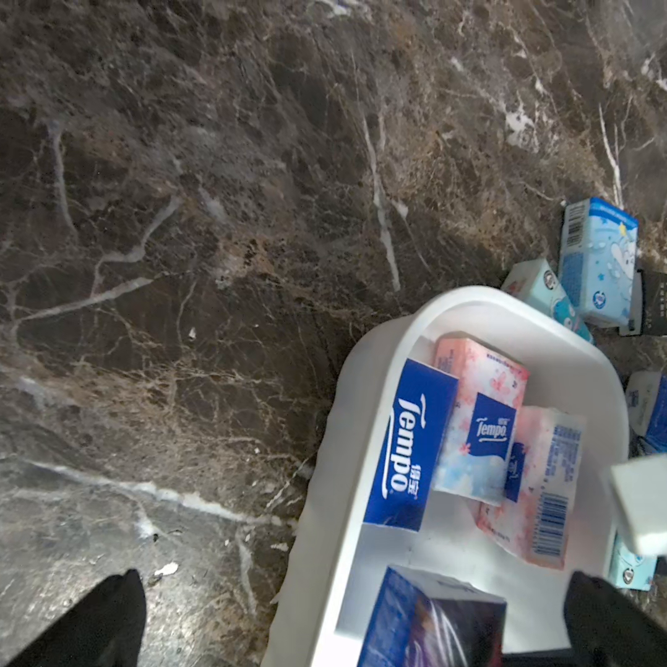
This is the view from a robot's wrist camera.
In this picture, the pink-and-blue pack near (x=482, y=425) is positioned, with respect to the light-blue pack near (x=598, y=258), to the left.
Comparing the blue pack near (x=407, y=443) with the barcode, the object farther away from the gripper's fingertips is the barcode.
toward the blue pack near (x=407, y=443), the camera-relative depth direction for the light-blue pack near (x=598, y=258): closer
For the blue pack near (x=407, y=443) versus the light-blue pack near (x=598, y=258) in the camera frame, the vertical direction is down.
